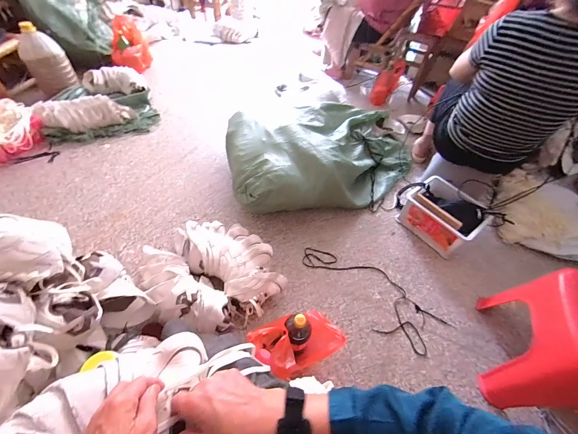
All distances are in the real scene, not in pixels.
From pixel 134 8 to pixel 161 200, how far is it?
188.6 cm

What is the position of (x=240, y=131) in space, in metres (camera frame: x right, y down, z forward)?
(-0.206, -0.365, 1.132)

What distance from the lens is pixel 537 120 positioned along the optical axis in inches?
35.43

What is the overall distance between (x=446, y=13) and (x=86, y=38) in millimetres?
2148

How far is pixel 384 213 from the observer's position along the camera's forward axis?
1230mm

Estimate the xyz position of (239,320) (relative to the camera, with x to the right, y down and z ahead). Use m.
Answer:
(-0.163, 0.341, 0.878)

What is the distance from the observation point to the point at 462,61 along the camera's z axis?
103.8 centimetres

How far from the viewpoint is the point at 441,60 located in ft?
6.58

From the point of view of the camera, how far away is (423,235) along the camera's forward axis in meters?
1.14

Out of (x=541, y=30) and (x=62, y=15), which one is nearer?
(x=541, y=30)

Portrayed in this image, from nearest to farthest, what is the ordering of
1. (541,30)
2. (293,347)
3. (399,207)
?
1. (293,347)
2. (541,30)
3. (399,207)

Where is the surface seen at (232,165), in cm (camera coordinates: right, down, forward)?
(-23.1, -21.1, 109.0)

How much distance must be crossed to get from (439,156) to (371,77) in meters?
1.06

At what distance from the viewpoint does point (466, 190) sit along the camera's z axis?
124.0cm

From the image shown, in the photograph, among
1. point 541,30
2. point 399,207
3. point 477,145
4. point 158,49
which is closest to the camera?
point 541,30

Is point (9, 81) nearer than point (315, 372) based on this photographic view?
No

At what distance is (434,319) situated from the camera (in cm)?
93.6

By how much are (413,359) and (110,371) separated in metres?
0.84

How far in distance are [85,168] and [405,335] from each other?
1508 mm

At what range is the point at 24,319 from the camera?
0.42 m

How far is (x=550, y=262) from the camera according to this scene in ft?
3.64

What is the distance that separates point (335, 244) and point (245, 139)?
0.57m

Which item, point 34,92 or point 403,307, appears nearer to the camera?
point 403,307
